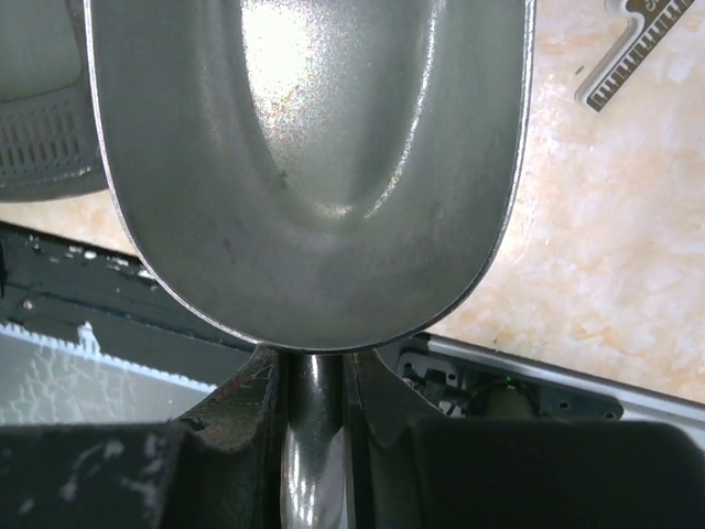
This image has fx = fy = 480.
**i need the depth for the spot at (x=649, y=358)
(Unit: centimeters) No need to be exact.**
41 cm

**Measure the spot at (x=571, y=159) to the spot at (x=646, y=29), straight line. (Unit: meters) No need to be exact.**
0.09 m

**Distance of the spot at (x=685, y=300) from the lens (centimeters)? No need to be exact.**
38 cm

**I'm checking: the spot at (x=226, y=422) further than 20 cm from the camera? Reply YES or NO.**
NO

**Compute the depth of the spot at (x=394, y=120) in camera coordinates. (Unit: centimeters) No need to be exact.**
12 cm

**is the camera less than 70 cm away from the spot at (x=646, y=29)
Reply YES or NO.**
YES

